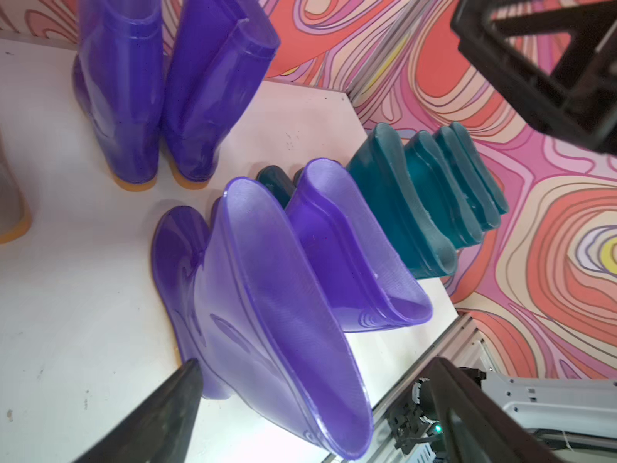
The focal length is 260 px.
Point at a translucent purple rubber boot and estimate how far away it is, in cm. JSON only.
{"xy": [377, 298], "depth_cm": 20.4}
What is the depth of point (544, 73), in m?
0.113
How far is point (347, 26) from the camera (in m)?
0.661
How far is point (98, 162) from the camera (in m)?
0.378
